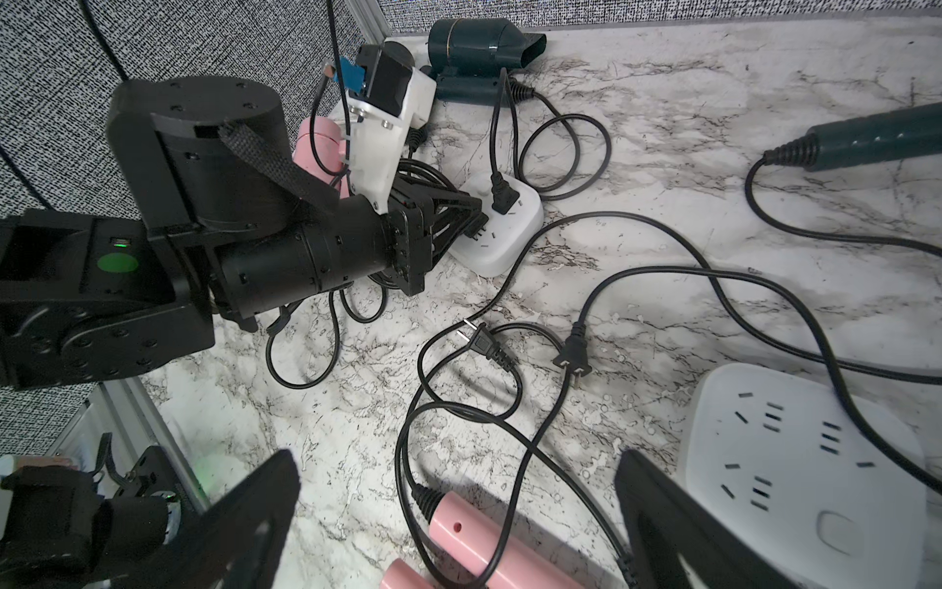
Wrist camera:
(1) From the camera's view, which side of the black plug at (505,195) faces away from the white power strip at (780,467), left or right, so a sideways reach there won't hit the white power strip at (780,467)?
a) left
b) right
Solution: a
(2) If only the left half of the picture were kept, would the white power strip at (780,467) be cropped out?
a) yes
b) no
Solution: a
(3) Of the statements the white power strip at (780,467) is nearer or the black plug at (505,195) is nearer, regarding closeness to the lens, which one holds?
a) the white power strip is nearer
b) the black plug is nearer
Solution: a
